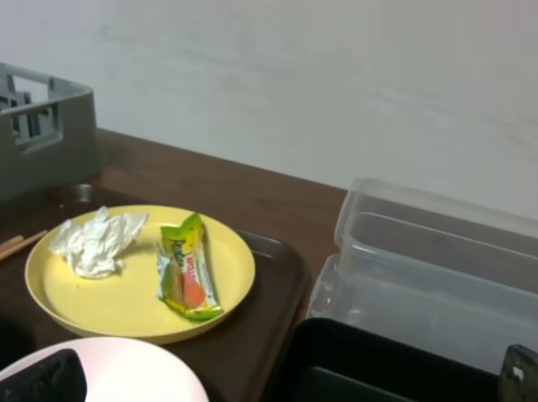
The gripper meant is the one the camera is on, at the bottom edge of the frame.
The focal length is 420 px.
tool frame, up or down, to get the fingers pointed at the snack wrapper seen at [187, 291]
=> Down.
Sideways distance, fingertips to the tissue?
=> Left 16.8 cm.
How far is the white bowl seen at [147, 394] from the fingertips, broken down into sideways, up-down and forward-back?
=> Left 7.9 cm, down 11.5 cm, forward 10.9 cm.
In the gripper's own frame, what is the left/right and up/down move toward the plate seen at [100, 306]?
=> Left 14.3 cm, down 11.7 cm.
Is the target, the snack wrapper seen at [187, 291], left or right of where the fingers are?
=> Left.
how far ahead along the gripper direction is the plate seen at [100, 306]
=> 20.0 cm.
